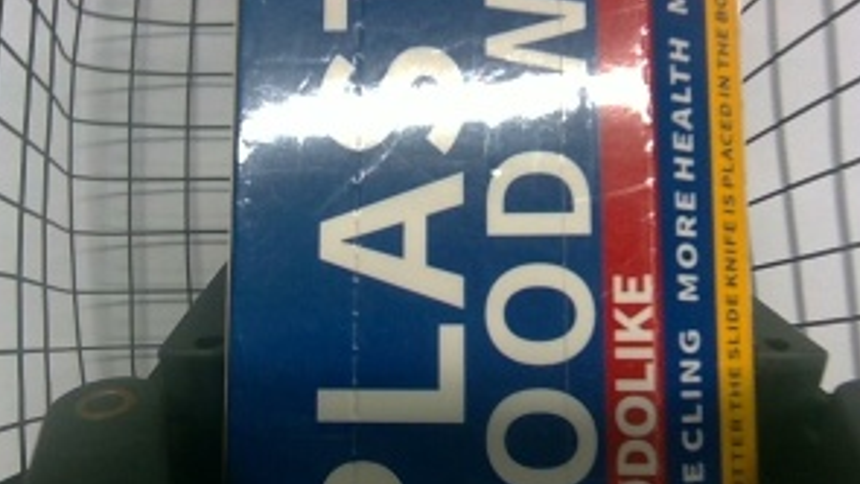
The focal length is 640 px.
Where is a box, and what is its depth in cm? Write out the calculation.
Location: (488, 310)
Endpoints: (231, 309), (750, 309)
Span in the image = 750 - 231 = 519 px
Real span ~ 5.8 cm
Distance from the camera = focal length * real span / span in the image = 640 * 5.8 / 519 = 7.2 cm
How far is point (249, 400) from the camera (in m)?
0.07
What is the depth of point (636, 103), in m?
0.07
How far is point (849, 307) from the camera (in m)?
0.16
